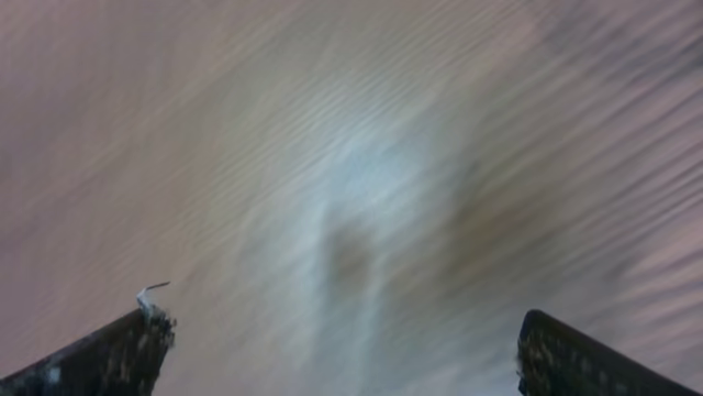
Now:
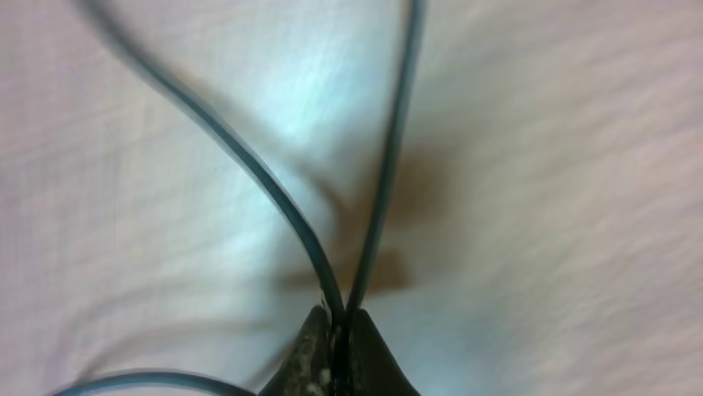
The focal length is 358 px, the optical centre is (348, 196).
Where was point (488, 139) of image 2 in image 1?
[265, 306]
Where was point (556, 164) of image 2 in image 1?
[305, 312]
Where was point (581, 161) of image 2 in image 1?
[318, 307]
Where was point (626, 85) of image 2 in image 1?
[327, 259]
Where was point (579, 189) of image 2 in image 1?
[322, 323]
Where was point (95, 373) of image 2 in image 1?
out of view
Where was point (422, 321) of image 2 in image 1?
out of view
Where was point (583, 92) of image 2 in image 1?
[306, 269]
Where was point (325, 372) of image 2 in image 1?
on the gripper
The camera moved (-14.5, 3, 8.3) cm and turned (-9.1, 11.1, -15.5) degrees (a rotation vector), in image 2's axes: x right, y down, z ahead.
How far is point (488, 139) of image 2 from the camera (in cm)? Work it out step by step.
Match in image 1: (265, 306)
Lens distortion: small
With the camera's turn undone = (265, 306) rotated by (9.1, -11.1, 15.5) degrees = (172, 216)
Parallax in x = 172 − 488 = -316 px
Pixels from centre = 172 − 348 = -176 px
Depth = (focal length × move right − pixels from centre × move ahead) ÷ parallax = (358 × (-14.5) − (-176) × 8.3) ÷ (-316) = (-5191 − (-1460.8)) ÷ (-316) = -3730.2 ÷ (-316) = 11.8 cm
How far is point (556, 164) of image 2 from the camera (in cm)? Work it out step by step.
Match in image 1: (305, 312)
Lens distortion: small
With the camera's turn undone = (305, 312) rotated by (9.1, -11.1, 15.5) degrees = (213, 231)
Parallax in x = 213 − 556 = -343 px
Pixels from centre = 213 − 348 = -135 px
Depth = (focal length × move right − pixels from centre × move ahead) ÷ parallax = (358 × (-14.5) − (-135) × 8.3) ÷ (-343) = (-5191 − (-1120.5)) ÷ (-343) = -4070.5 ÷ (-343) = 11.9 cm
